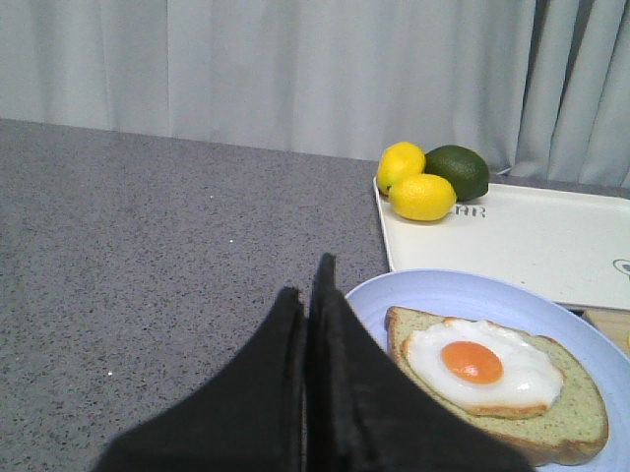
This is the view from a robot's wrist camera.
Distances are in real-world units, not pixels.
<question>Next, the distance between the spot at <355, 157> and the spot at <341, 404>.</question>
<answer>27.1 in</answer>
<question>Could you estimate how far the spot at <555, 426> is from the camera?</question>
<answer>12.0 in</answer>
<question>Give an estimate of the distance between the spot at <295, 29> and the spot at <43, 34>.</question>
<answer>13.7 in</answer>
<question>Please determine how far apart the spot at <555, 426> and the spot at <55, 314> are.</question>
<answer>14.3 in</answer>
<question>Distance from camera to the spot at <56, 356>: does it exceed 6 in? Yes or no?</question>
<answer>yes</answer>
<question>Range to the spot at <295, 29>?</question>
<answer>26.0 in</answer>
<question>Can you tell how far the spot at <55, 314> is from the camera?</question>
<answer>14.9 in</answer>
<question>the depth at the spot at <355, 157>?</question>
<answer>29.5 in</answer>
